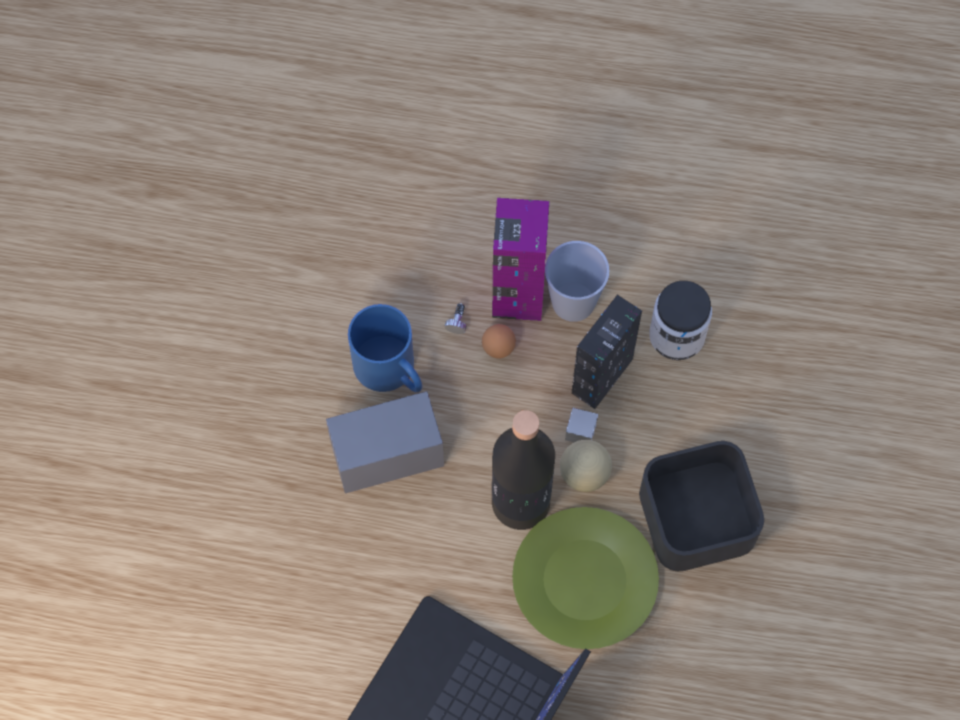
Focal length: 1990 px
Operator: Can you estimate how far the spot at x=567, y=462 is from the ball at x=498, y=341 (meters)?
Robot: A string stretched from the ball at x=498, y=341 to the spot at x=567, y=462 would measure 0.19m.
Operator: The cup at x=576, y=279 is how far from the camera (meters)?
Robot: The depth at the cup at x=576, y=279 is 2.66m.
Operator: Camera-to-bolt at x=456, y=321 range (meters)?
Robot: Looking through the camera, the bolt at x=456, y=321 is about 2.62m away.
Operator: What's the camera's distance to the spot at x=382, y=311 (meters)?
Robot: The distance between the lens and the spot at x=382, y=311 is 2.56m.
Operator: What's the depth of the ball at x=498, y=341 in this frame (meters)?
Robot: The range from the camera to the ball at x=498, y=341 is 2.59m.
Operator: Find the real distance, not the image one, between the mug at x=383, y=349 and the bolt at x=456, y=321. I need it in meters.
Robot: In the real scene, the mug at x=383, y=349 and the bolt at x=456, y=321 are separated by 0.10m, point to point.
